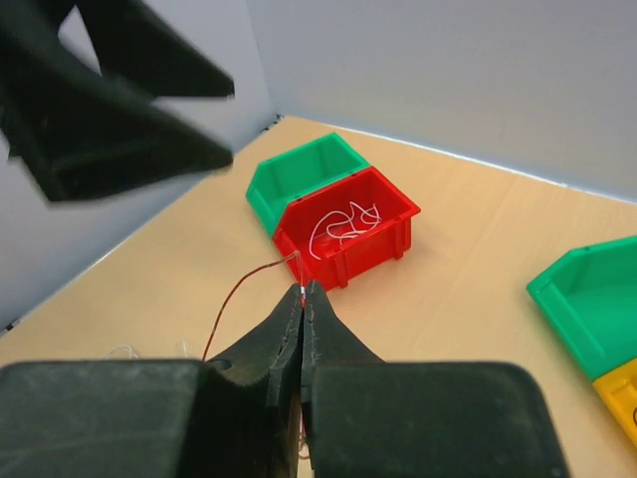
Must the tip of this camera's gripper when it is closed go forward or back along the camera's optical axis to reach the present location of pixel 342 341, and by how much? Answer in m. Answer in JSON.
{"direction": "back", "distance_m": 0.060}

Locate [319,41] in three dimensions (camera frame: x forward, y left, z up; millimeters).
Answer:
(723, 1, 371)

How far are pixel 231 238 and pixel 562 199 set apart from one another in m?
0.51

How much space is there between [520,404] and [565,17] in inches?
23.68

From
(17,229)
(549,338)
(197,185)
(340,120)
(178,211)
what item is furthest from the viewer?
(340,120)

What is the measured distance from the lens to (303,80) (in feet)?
2.67

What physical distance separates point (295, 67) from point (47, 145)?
0.71 m

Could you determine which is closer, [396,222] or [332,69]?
[396,222]

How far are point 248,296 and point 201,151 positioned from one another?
1.227ft

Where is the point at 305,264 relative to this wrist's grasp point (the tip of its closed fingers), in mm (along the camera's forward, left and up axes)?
(364, 15, -10)

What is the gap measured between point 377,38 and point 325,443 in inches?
28.27

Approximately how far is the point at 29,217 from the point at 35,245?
4.8 centimetres

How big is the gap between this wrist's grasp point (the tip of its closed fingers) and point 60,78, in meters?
0.13

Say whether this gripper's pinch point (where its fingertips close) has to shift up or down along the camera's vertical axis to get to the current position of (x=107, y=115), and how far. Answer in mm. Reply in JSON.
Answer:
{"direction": "up", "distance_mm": 75}

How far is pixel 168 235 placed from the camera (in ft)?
2.20

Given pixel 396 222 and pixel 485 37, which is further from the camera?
pixel 485 37

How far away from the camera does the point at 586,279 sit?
45.1 cm

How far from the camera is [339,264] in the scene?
19.45 inches

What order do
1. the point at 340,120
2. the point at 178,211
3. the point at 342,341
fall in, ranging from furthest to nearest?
the point at 340,120, the point at 178,211, the point at 342,341

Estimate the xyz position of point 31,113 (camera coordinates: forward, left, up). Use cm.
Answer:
(15.8, 11.7, 5.2)

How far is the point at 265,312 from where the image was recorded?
0.53 meters

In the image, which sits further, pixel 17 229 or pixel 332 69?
pixel 332 69

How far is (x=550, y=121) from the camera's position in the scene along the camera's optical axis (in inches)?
22.31

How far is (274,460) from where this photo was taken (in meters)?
0.07

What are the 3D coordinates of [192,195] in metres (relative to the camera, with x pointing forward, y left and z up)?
(0.740, 0.241, 0.087)

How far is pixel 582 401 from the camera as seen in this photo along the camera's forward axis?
15.38 inches

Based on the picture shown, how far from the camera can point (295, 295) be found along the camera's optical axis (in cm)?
12.9
